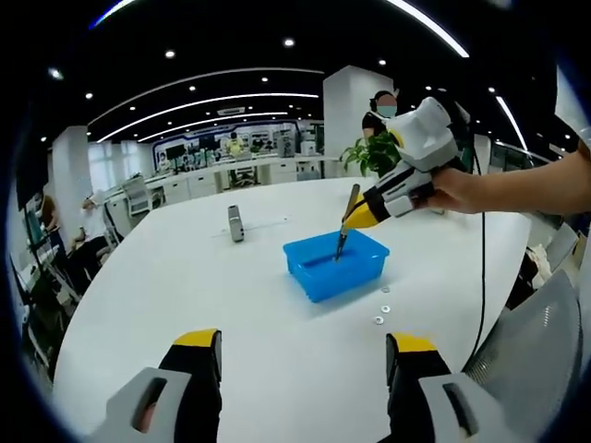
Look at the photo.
lens-to-surface at <162, 270> distance ... 37.2 cm
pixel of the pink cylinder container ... not in view
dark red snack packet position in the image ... not visible
